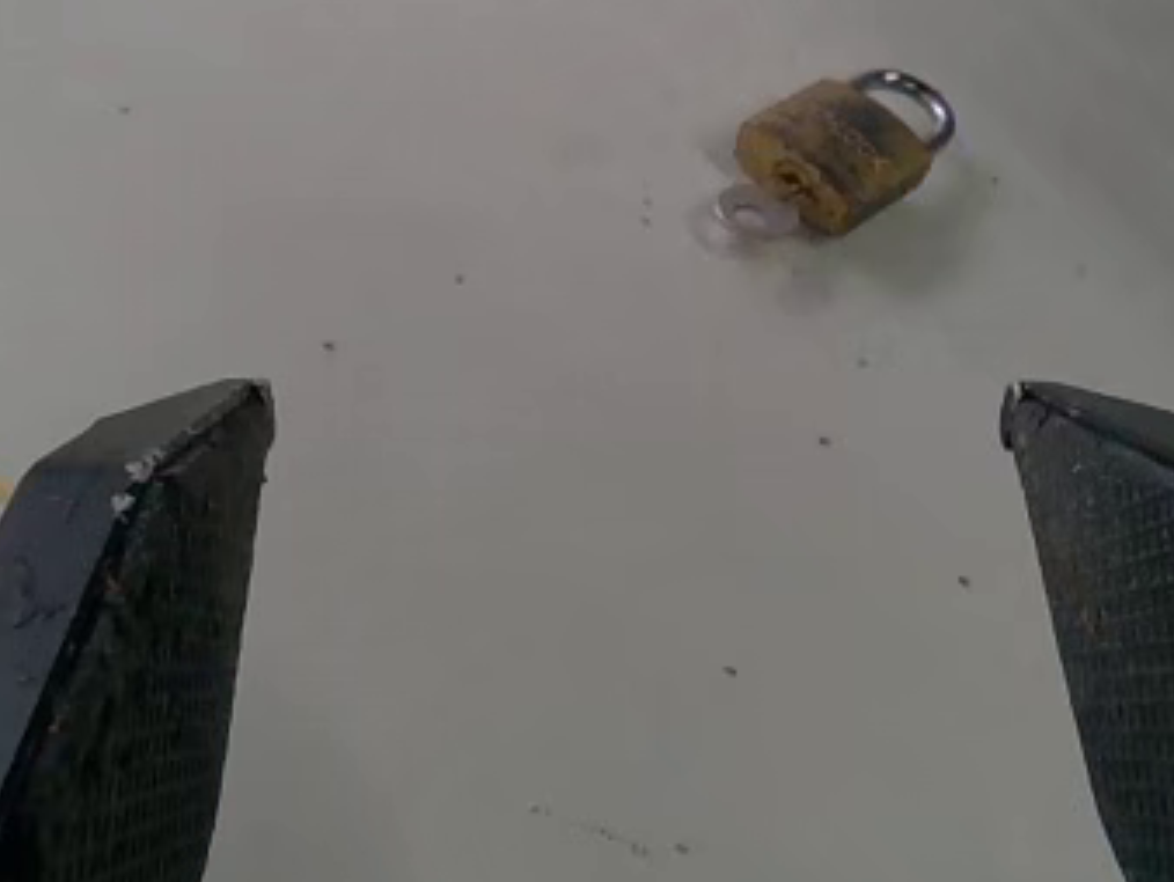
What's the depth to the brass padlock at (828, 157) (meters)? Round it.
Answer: 0.22
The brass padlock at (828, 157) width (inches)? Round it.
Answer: 1
